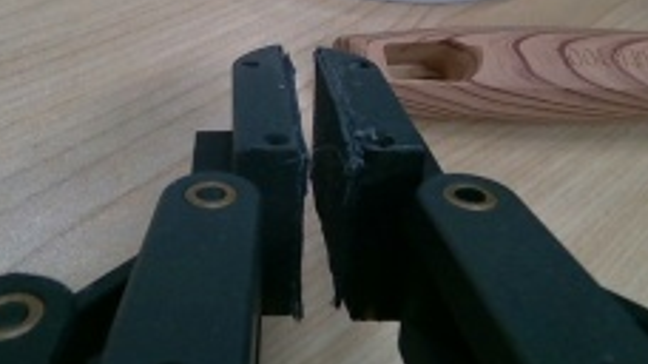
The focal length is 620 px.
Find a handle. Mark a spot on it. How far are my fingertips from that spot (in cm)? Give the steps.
Where the fingertips would meet: at (293, 101), depth ≈ 11.2 cm
Handle: at (484, 72), depth ≈ 12.8 cm
Ahead = object depth - fingertip depth = 12.8 - 11.2 = 1.6 cm
Right of the fingertips ≈ 4.1 cm
Down from the fingertips ≈ -0.6 cm
Total distance = √(ahead² + right² + down²) = √(1.6² + 4.1² + (-0.6)²) = 4.4 cm
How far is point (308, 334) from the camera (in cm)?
10.3
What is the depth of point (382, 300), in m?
0.080
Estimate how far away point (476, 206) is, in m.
0.069
